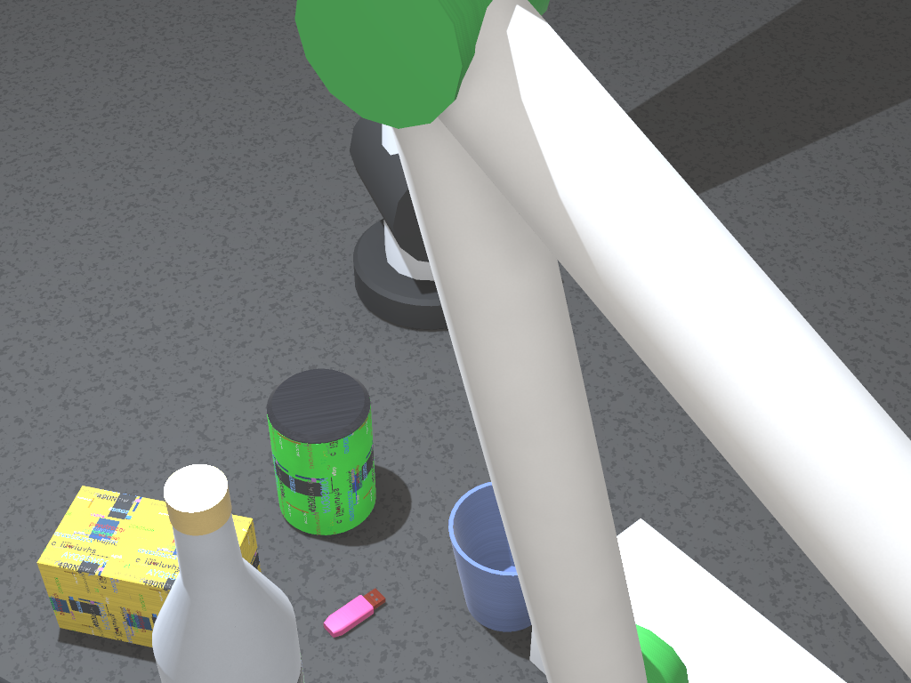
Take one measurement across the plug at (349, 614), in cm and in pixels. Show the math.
Real span ≈ 4.7 cm
Edge pixels: (327, 630), (381, 594)
Apparent span = √((381 - 327)² + (630 - 594)²) = 65 px
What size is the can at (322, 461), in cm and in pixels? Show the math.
Real span ≈ 12.6 cm
Edge pixels: (316, 369), (327, 536)
Apparent span = √((327 - 316)² + (536 - 369)²) = 167 px
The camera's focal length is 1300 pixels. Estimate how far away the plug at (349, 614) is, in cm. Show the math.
Depth = focal length × real span / apparent span = 1300 × 4.7 / 65 = 94.0 cm
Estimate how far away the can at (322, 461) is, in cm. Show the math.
Depth = focal length × real span / apparent span = 1300 × 12.6 / 167 = 98.1 cm
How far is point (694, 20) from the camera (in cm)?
154.4
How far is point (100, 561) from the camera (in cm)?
85.9
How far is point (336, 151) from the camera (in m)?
1.342
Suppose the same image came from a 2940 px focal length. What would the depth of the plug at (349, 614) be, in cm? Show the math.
Depth = focal length × real span / apparent span = 2940 × 4.7 / 65 = 212.6 cm
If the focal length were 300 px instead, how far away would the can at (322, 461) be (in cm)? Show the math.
Depth = focal length × real span / apparent span = 300 × 12.6 / 167 = 22.6 cm
